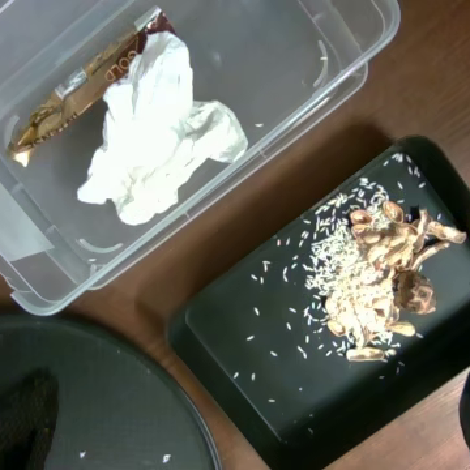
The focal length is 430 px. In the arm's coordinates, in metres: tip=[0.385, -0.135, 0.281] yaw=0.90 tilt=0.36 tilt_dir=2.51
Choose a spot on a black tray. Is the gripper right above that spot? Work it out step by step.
Black tray: pixel (340, 398)
Going straight down, the gripper lands at: (262, 250)
Error right in the image ≈ 0.073 m
Error up in the image ≈ -0.136 m
Image right, in the arm's axes = (cos(yaw), sin(yaw)) = (cos(0.90), sin(0.90)) = (0.622, 0.783)
Image up, in the arm's axes = (-sin(yaw), cos(yaw)) = (-0.783, 0.622)
Move = error right × image right + error up × image up = 0.073 × (0.622, 0.783) + (-0.136) × (-0.783, 0.622) = (0.152, -0.027) m
Goal = tip + move = (0.385, -0.135) + (0.152, -0.027) = (0.537, -0.162) m
Length of the move = √(0.152² + (-0.027)²) = 0.154 m
Lined up (within 0.02 m)? 0.154 ≥ 0.02, so no
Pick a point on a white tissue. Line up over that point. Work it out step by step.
White tissue: pixel (169, 131)
Going straight down, the gripper lands at: (262, 250)
Error right in the image ≈ -0.074 m
Error up in the image ≈ 0.098 m
Image right, in the arm's axes = (cos(yaw), sin(yaw)) = (cos(0.90), sin(0.90)) = (0.622, 0.783)
Image up, in the arm's axes = (-sin(yaw), cos(yaw)) = (-0.783, 0.622)
Move = error right × image right + error up × image up = -0.074 × (0.622, 0.783) + 0.098 × (-0.783, 0.622) = (-0.123, 0.003) m
Goal = tip + move = (0.385, -0.135) + (-0.123, 0.003) = (0.262, -0.132) m
Length of the move = √((-0.123)² + 0.003²) = 0.123 m
Lined up before moving (within 0.02 m)? 0.123 ≥ 0.02, so no
